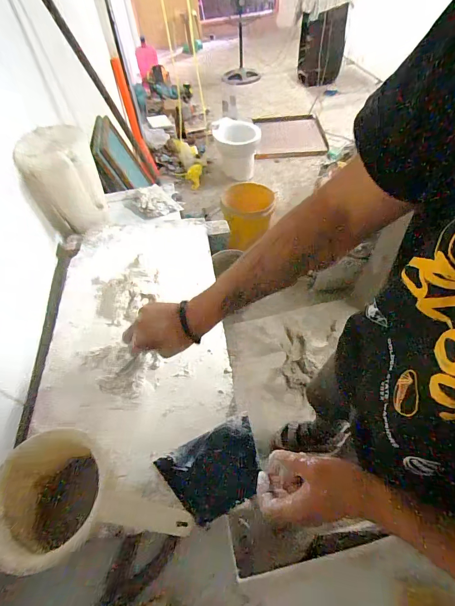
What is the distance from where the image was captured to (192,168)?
2.387 m

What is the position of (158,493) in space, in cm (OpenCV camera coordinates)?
(-8.9, 24.5, 39.4)

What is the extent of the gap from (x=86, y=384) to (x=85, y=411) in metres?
0.045

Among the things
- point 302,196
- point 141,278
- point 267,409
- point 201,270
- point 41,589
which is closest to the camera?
point 41,589

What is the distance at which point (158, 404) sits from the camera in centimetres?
46.2

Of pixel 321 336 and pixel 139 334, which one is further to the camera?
pixel 321 336

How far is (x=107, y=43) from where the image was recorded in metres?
1.739

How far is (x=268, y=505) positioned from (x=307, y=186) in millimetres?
2218

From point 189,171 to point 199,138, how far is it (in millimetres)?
399

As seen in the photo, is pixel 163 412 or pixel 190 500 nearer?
pixel 190 500

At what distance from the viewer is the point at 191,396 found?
0.472 m

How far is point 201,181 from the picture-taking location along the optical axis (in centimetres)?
236.1

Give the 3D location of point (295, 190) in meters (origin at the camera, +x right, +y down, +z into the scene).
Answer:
(0.484, -0.801, 2.188)

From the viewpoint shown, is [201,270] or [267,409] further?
[267,409]

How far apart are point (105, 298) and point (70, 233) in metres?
0.277

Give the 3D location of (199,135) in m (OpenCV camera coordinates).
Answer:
(-0.236, -1.423, 2.596)

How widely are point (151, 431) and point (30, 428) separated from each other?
0.176 m

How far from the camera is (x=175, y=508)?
0.387m

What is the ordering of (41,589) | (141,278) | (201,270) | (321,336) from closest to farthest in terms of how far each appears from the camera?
(41,589)
(141,278)
(201,270)
(321,336)

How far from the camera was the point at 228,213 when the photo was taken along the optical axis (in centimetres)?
152.9

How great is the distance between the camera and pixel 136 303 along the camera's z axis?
555 millimetres

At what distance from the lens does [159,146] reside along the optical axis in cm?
235.8

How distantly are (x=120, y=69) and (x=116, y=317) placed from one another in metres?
2.036
